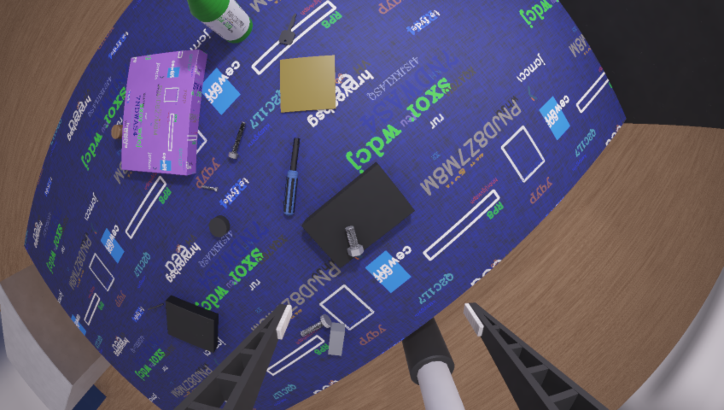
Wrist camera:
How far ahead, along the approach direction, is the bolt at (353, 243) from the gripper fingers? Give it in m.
0.239

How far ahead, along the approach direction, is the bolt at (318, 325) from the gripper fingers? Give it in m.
0.279

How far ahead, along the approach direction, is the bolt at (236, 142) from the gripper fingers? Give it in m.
0.267

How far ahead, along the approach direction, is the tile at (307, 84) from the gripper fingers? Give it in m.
0.274

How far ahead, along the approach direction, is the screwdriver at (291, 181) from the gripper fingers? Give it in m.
0.267

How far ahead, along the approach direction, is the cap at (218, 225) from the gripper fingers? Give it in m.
0.268

